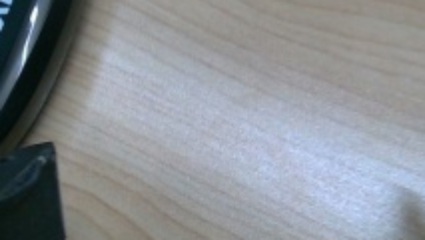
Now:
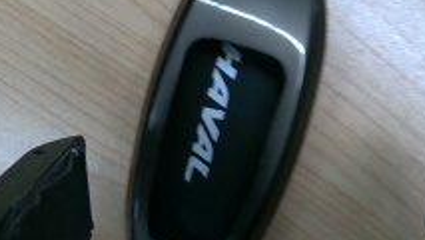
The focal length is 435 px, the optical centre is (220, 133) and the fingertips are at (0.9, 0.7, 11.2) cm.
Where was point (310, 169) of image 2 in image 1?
[94, 56]
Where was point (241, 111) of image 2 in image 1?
[20, 0]
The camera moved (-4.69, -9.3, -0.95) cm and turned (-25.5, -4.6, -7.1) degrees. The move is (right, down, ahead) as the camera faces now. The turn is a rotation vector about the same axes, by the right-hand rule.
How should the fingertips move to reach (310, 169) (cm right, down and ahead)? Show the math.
Same point in image 1: (94, 56)
Lens distortion: small
With the camera's turn undone = (94, 56) rotated by (25.5, 4.6, 7.1) degrees = (135, -190)
Shift in y = -190 - 169 = -359 px
Pixels from centre = -190 - 133 = -323 px
Depth = (focal length * move down - pixels from centre * move ahead) / shift = (435 * (-9.3) - (-323) * (-0.95)) / (-359) = (-4045.5 - 306.85) / (-359) = -4352.35 / (-359) = 12.1 cm
Right of the camera = (x - centre x) * depth / focal length = (310 - 220) * 12.1 / 435 = 2.5 cm
Down from the camera = (y - centre y) * depth / focal length = (169 - 133) * 12.1 / 435 = 1.0 cm
From the fingertips = (right, down, depth) - fingertips = (2.5, 1.0, 12.1) - (0.9, 0.7, 11.2) = (1.6, 0.3, 0.9) cm
Would the fingertips close on that exact spot? maybe
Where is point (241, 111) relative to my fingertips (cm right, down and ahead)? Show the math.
Same point in image 1: (20, 0)
Lens distortion: small
With the camera's turn undone = (20, 0) rotated by (25.5, 4.6, 7.1) degrees = (44, -286)
Shift in y = -286 - 111 = -397 px
Pixels from centre = -286 - 133 = -419 px
Depth = (focal length * move down - pixels from centre * move ahead) / shift = (435 * (-9.3) - (-419) * (-0.95)) / (-397) = (-4045.5 - 398.05) / (-397) = -4443.55 / (-397) = 11.2 cm
Right of the camera = (x - centre x) * depth / focal length = (241 - 220) * 11.2 / 435 = 0.5 cm
Down from the camera = (y - centre y) * depth / focal length = (111 - 133) * 11.2 / 435 = -0.6 cm
From the fingertips = (right, down, depth) - fingertips = (0.5, -0.6, 11.2) - (0.9, 0.7, 11.2) = (-0.4, -1.3, 0.0) cm
Would the fingertips close on that exact spot? maybe
